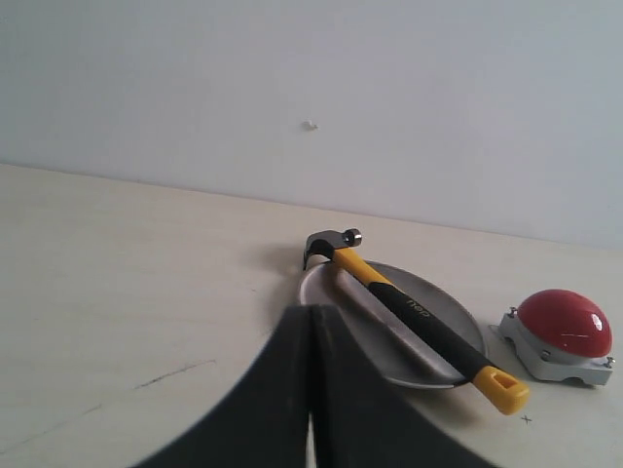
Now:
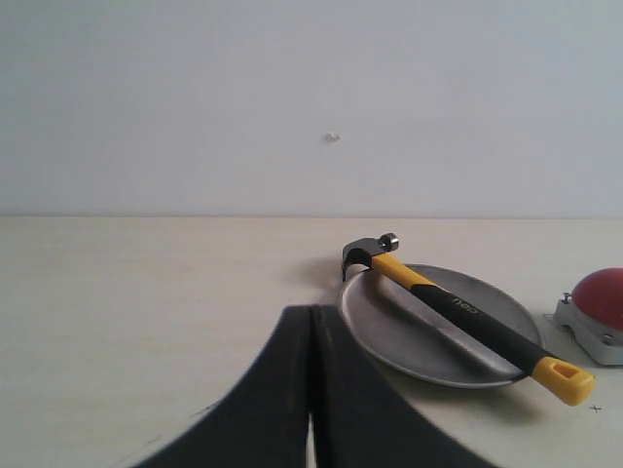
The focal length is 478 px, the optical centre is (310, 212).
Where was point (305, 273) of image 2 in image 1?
[266, 258]
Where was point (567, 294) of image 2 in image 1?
[513, 309]
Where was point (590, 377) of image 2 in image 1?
[526, 390]
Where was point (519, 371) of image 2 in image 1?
[461, 377]
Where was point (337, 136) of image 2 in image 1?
[314, 125]
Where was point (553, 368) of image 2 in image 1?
[493, 377]
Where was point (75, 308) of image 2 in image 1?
[24, 264]
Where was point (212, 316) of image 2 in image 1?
[168, 289]
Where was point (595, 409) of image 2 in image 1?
[526, 419]
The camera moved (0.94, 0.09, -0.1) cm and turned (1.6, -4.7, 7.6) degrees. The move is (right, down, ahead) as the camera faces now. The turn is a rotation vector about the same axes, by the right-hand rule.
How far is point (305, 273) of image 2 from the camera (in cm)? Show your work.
In image 1: (266, 258)
Lens distortion: small
With the camera's turn undone = (266, 258) rotated by (-1.6, 4.7, -7.6) degrees = (312, 274)
Parallax in x = 312 - 305 = 7 px, too small to triangulate
Depth by eye ≈ 56.5 cm
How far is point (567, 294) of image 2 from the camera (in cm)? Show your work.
In image 1: (513, 309)
Lens distortion: small
With the camera's turn undone = (513, 309) rotated by (-1.6, 4.7, -7.6) degrees = (575, 295)
Parallax in x = 575 - 567 = 8 px, too small to triangulate
Depth by eye ≈ 51.3 cm
